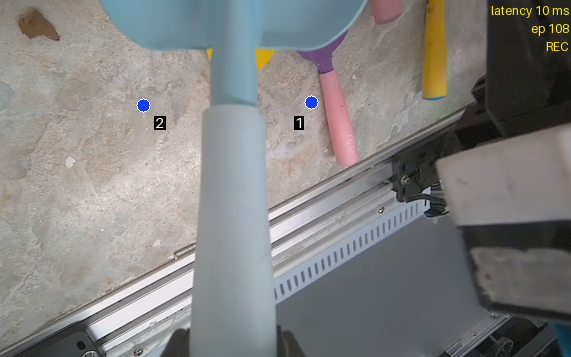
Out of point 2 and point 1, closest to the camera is point 2.
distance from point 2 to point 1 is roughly 178mm
